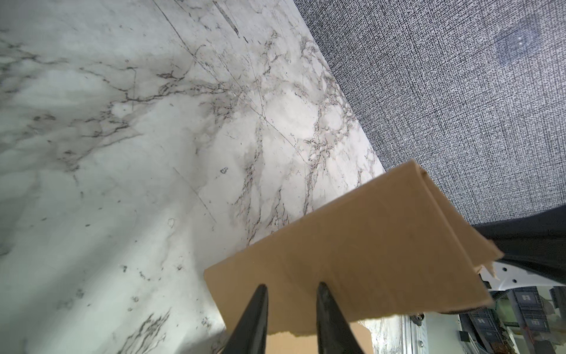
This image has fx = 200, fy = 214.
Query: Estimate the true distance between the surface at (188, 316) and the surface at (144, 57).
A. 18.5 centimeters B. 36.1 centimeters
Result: A
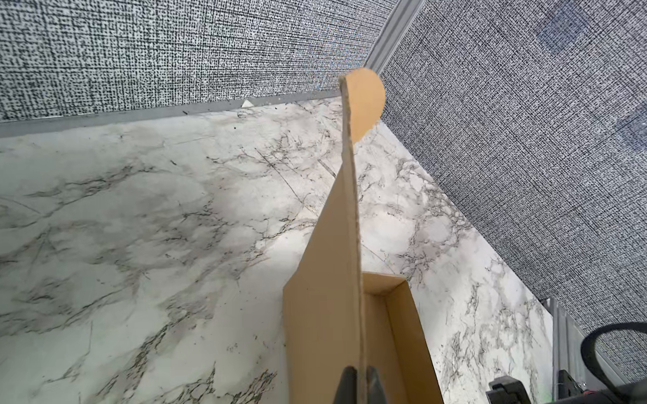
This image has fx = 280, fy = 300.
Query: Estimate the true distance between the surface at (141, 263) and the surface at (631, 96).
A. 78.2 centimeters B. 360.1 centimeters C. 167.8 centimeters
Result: A
